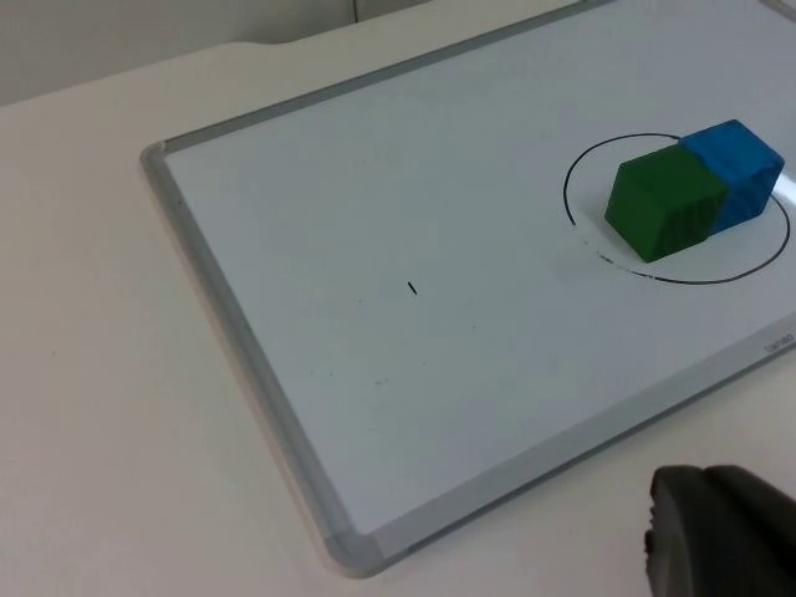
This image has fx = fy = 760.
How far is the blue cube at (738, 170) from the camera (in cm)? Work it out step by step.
Real span ≈ 6.9 cm
Edges: (722, 123), (754, 217)
Span in the image = √((754 - 722)² + (217 - 123)²) = 99 px
Distance = focal length × real span / span in the image = 760 × 6.9 / 99 = 53.0 cm
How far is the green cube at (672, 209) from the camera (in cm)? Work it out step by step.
Real span ≈ 7.6 cm
Edges: (625, 163), (703, 240)
Span in the image = √((703 - 625)² + (240 - 163)²) = 110 px
Distance = focal length × real span / span in the image = 760 × 7.6 / 110 = 52.5 cm
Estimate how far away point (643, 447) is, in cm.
43.0
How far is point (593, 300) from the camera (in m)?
0.497
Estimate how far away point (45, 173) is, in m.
0.606
